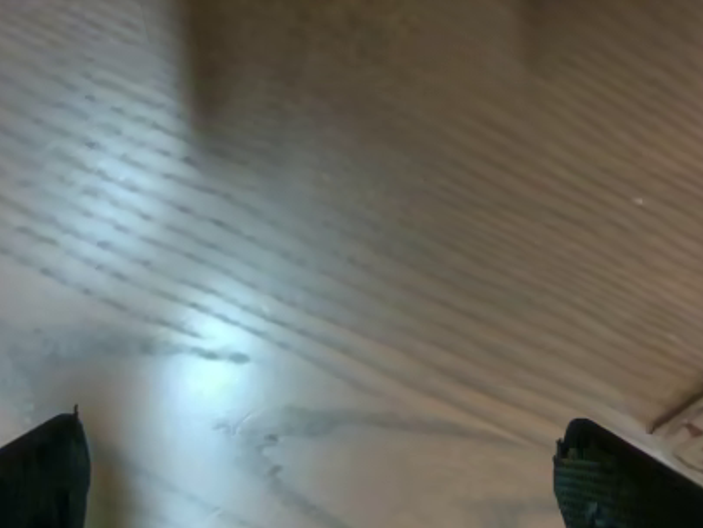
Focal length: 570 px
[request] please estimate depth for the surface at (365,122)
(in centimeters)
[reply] 15 centimetres
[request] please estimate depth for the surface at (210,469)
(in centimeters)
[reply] 20 centimetres
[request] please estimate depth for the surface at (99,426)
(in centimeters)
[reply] 19 centimetres
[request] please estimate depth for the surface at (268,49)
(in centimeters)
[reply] 14 centimetres
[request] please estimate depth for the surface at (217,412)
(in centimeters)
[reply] 19 centimetres
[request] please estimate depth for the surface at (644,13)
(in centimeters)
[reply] 15 centimetres
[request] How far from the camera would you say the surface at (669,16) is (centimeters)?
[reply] 15 centimetres
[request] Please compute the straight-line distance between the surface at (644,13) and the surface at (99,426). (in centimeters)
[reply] 21 centimetres
